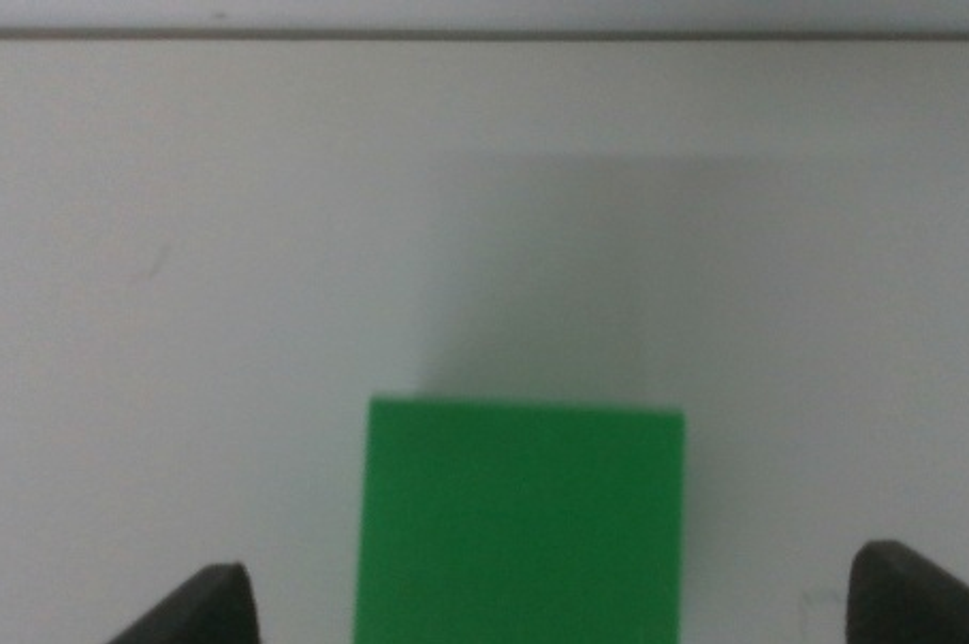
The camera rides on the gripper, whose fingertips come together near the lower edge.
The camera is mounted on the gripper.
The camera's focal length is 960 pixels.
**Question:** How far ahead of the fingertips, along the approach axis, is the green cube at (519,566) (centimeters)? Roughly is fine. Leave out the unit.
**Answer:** 3

